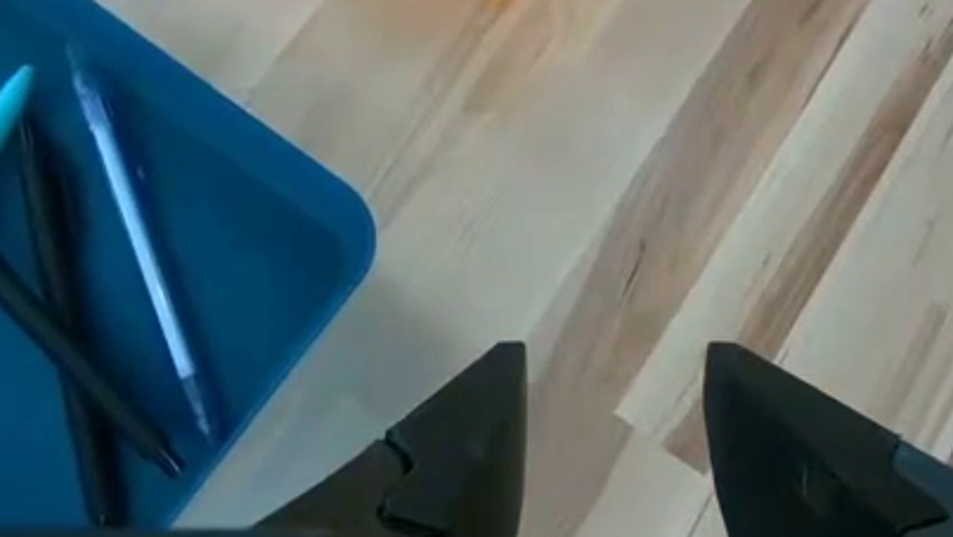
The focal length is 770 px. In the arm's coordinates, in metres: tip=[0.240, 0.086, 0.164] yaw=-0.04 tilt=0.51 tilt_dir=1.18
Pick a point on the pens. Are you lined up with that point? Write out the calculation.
Pens: at (22, 299)
Where the gripper would land: (496, 361)
Gap right in the picture ≈ -0.155 m
Gap up in the picture ≈ 0.020 m
Picture right, in the arm's axes = (cos(yaw), sin(yaw)) = (cos(-0.04), sin(-0.04)) = (0.999, -0.040)
Picture up, in the arm's axes = (-sin(yaw), cos(yaw)) = (0.040, 0.999)
Move = gap right * picture right + gap up * picture up = -0.155 * (0.999, -0.040) + 0.020 * (0.040, 0.999) = (-0.154, 0.026) m
Target = tip + move = (0.240, 0.086) + (-0.154, 0.026) = (0.086, 0.112) m
Distance to move = sqrt((-0.154)^2 + 0.026^2) = 0.156 m
Lined up (within 0.02 m)? 0.156 >= 0.02, so no
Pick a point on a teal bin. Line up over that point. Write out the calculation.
Teal bin: at (270, 266)
Where the gripper would land: (496, 361)
Gap right in the picture ≈ -0.081 m
Gap up in the picture ≈ 0.034 m
Picture right, in the arm's axes = (cos(yaw), sin(yaw)) = (cos(-0.04), sin(-0.04)) = (0.999, -0.040)
Picture up, in the arm's axes = (-sin(yaw), cos(yaw)) = (0.040, 0.999)
Move = gap right * picture right + gap up * picture up = -0.081 * (0.999, -0.040) + 0.034 * (0.040, 0.999) = (-0.080, 0.037) m
Target = tip + move = (0.240, 0.086) + (-0.080, 0.037) = (0.160, 0.123) m
Distance to move = sqrt((-0.080)^2 + 0.037^2) = 0.088 m
Lined up already (within 0.02 m)? 0.088 >= 0.02, so no
